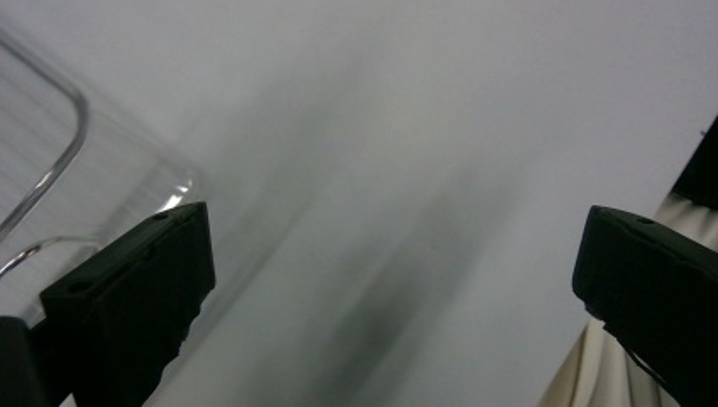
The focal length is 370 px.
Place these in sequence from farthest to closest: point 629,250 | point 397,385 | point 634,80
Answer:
1. point 634,80
2. point 397,385
3. point 629,250

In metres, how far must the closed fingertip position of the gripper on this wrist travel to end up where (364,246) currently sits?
0.048

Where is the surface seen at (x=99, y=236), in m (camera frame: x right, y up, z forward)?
(-0.108, -0.014, 0.153)

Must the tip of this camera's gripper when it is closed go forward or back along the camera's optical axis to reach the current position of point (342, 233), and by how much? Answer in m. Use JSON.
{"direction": "forward", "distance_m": 0.046}

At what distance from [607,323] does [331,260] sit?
3.98 inches

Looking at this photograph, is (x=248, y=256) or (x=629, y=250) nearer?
(x=629, y=250)

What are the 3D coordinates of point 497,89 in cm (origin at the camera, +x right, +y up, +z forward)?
(6.5, 5.3, 17.0)

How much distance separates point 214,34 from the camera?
16.7cm

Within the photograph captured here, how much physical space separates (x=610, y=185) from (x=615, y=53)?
6.5 cm

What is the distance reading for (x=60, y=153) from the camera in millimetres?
156

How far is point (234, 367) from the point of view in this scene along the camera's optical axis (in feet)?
0.488

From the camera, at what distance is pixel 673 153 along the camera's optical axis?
170 mm

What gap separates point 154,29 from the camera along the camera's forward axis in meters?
0.166

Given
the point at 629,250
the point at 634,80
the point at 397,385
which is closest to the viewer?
the point at 629,250

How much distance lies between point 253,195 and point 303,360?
7.2cm

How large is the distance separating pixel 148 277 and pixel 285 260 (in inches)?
3.49

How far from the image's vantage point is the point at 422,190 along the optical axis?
0.162 m

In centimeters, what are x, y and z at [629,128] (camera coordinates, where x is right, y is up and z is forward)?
(12.8, 3.5, 17.1)

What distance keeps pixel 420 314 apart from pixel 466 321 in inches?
0.79

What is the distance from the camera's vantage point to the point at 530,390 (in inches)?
6.07

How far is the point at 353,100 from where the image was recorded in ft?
0.544

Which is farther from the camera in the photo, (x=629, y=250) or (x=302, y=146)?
(x=302, y=146)

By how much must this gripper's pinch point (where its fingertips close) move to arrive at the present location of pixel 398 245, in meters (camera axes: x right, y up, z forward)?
(0.007, -0.012, 0.046)

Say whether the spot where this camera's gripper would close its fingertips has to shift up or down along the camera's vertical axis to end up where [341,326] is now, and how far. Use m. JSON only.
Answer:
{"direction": "down", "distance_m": 0.045}

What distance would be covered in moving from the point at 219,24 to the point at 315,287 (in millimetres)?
127

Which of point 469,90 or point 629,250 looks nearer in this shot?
point 629,250

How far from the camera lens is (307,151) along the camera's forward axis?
0.162 metres
